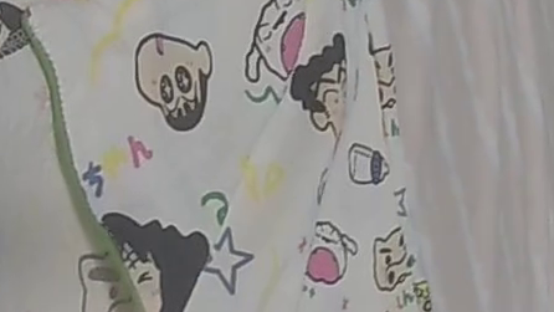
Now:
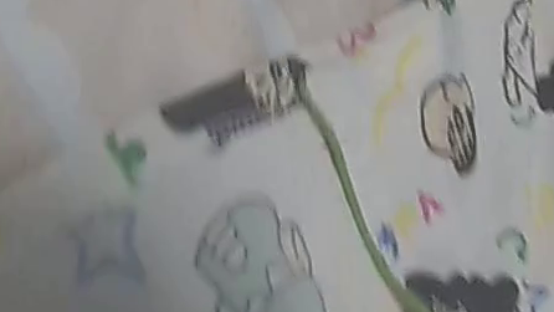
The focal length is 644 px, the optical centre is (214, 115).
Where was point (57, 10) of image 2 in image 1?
out of view
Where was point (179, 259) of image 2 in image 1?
out of view
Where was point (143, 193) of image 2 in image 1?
out of view
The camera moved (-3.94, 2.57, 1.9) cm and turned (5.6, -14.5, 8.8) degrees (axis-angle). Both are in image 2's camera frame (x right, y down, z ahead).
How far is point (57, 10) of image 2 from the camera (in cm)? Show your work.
Same point in image 1: out of view, so can't triangulate
Depth by eye ~ 16.8 cm
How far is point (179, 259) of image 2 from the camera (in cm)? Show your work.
Same point in image 1: out of view, so can't triangulate
Depth by eye ~ 16.9 cm
